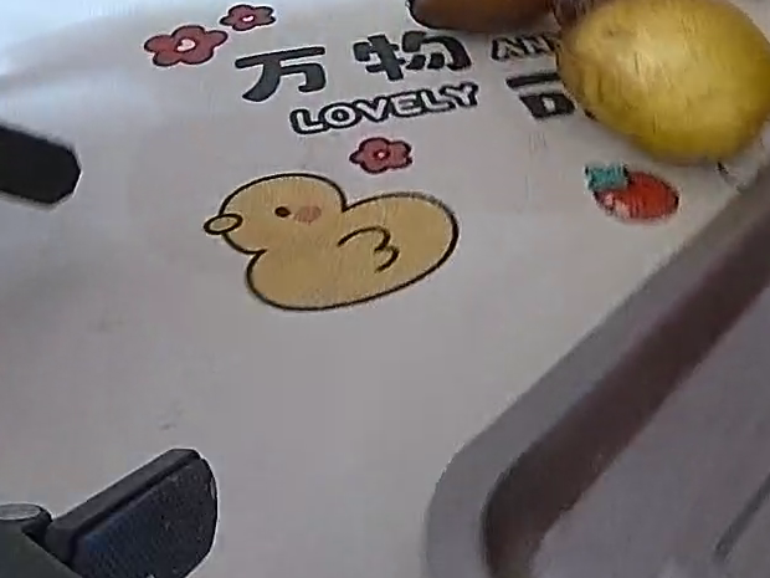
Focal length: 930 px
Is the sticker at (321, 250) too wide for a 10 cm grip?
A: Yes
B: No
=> B
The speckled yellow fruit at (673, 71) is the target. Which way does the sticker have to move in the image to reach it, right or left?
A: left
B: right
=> B
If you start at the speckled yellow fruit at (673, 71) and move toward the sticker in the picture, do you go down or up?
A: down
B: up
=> A
